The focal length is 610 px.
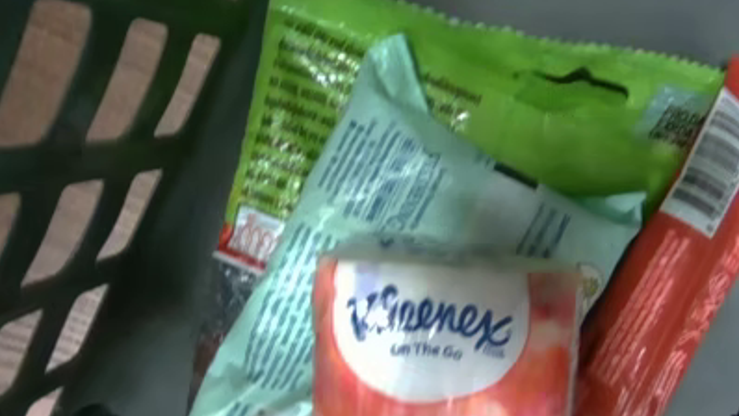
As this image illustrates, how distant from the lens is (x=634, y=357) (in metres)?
0.134

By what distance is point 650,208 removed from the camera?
13.8cm

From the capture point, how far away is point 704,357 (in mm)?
168

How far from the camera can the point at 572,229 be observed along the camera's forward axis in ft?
0.434

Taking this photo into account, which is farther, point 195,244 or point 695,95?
point 195,244

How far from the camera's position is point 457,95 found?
146 mm

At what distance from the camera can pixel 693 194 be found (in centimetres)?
13.4

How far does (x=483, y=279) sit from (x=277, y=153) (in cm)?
7.7

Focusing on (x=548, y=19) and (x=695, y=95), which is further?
(x=548, y=19)

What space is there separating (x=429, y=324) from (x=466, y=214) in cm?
3.8

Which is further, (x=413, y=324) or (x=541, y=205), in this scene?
(x=541, y=205)

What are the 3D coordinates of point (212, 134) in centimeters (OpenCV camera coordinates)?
(-4.4, -2.0, 17.5)

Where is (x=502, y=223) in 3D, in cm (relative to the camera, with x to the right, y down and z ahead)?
(3.0, 0.4, 13.4)

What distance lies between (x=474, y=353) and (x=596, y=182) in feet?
0.201

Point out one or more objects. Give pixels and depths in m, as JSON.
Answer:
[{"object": "Kleenex pack", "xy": [446, 407], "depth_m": 0.104}, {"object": "pale green packet", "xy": [374, 203], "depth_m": 0.139}, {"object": "red packet", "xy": [669, 296], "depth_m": 0.134}]

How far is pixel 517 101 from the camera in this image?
0.474ft

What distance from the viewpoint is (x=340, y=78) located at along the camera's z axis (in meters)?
0.152
